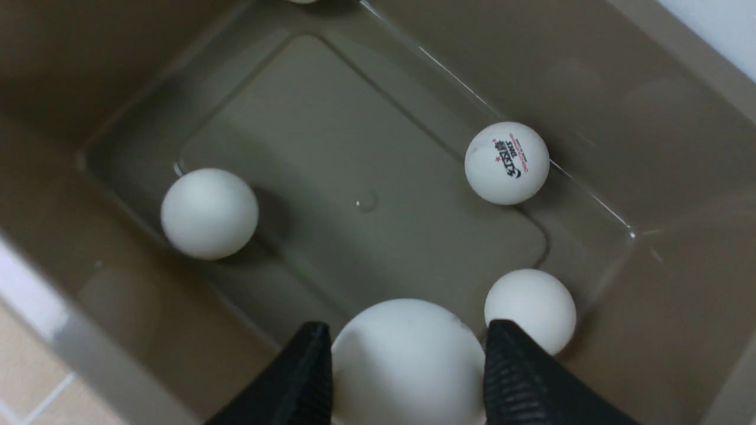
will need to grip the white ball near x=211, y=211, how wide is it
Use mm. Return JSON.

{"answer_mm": 41}

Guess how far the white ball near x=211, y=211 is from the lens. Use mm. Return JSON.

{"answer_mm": 226}

